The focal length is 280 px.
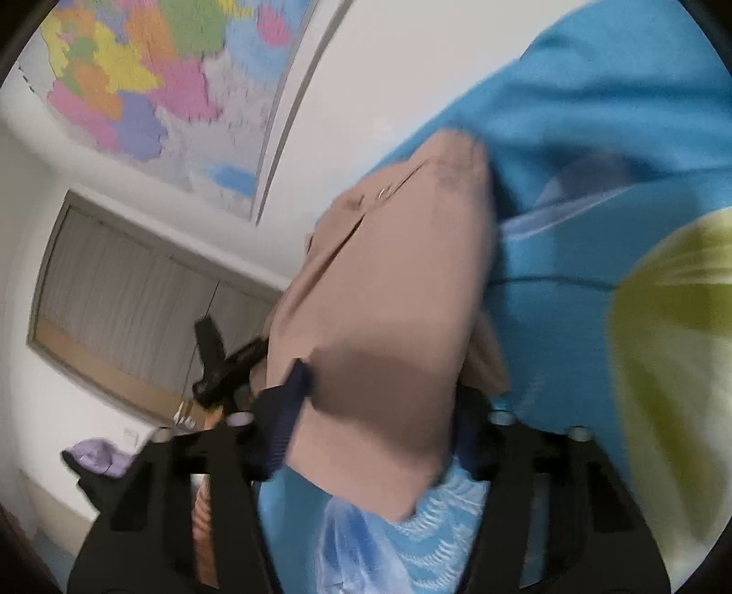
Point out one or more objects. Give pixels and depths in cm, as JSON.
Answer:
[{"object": "blue sheet", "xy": [572, 114], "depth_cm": 8.4}]

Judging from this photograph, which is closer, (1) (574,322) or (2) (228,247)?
(1) (574,322)

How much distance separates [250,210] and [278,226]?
0.234 ft

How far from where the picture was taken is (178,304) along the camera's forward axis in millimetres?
1122

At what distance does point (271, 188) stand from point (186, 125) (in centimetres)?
16.0

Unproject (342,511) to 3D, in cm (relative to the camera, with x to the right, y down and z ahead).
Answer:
(-1.7, 15.3, 15.5)

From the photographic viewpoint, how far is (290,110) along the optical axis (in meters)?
0.191

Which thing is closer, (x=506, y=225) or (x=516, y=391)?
(x=516, y=391)

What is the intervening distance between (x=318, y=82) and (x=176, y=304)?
4.323ft

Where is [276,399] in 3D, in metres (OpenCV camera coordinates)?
(-0.031, 0.036, 0.089)

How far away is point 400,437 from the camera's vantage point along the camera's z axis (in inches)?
4.41

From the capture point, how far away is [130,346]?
3.483 feet

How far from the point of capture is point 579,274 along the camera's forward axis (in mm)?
99

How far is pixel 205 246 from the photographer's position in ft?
3.569

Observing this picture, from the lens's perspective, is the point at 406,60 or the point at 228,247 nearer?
the point at 406,60

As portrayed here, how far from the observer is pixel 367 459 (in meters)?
0.122

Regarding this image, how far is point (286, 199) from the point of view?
1.308ft
